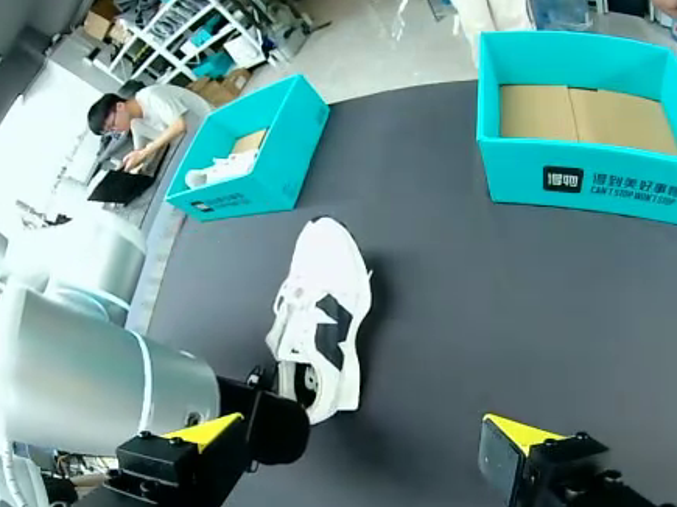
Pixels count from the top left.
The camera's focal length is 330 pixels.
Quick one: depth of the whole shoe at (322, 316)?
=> 41.2 cm
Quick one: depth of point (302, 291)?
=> 42.4 cm
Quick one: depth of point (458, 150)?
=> 53.8 cm
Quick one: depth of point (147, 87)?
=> 139.2 cm
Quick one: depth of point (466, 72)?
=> 173.0 cm
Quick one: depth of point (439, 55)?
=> 191.9 cm
